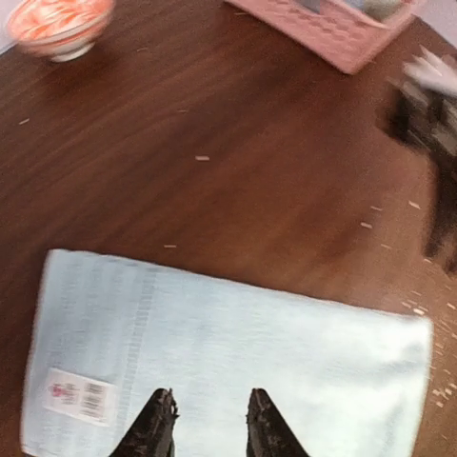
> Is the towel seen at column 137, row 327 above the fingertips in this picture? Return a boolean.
True.
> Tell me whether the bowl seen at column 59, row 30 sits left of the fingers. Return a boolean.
true
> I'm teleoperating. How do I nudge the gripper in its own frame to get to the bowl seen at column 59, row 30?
The TCP reaches the bowl seen at column 59, row 30 after a tool-frame translation of 5.3 inches to the left, 6.4 inches up and 8.6 inches forward.
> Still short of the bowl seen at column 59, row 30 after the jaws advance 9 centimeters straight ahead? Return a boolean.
true
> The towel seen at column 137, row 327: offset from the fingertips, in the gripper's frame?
Using the gripper's own axes, the move from the fingertips to the towel seen at column 137, row 327 is 2.0 inches to the left, 2.3 inches down and 4.1 inches forward.
